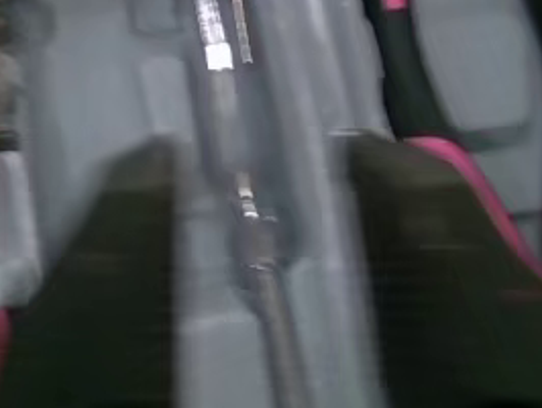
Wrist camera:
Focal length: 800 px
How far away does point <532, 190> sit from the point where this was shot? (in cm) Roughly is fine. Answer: 18 cm
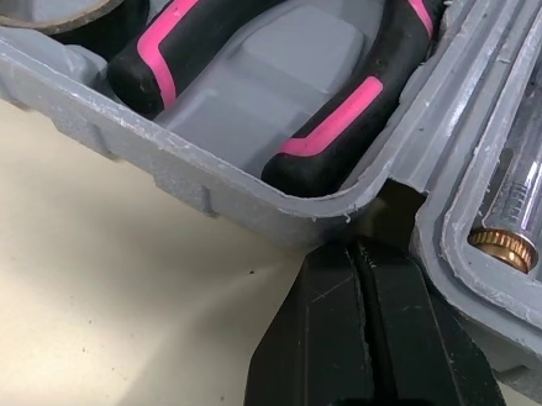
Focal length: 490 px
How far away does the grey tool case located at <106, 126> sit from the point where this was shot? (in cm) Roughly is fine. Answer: 10 cm
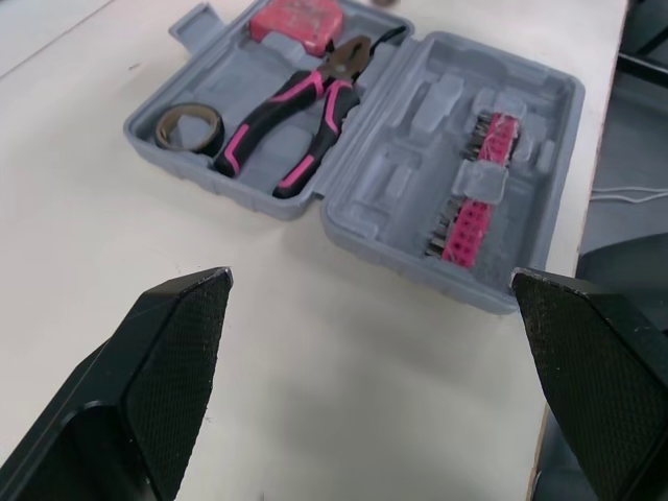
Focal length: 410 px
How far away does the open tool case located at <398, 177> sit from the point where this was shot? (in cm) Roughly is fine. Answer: 25 cm
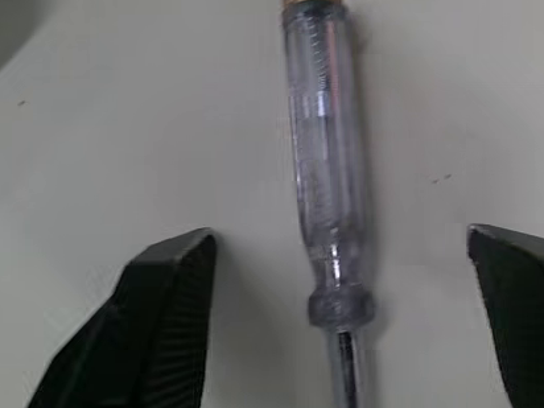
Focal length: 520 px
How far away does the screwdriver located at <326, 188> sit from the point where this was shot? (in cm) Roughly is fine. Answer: 10 cm
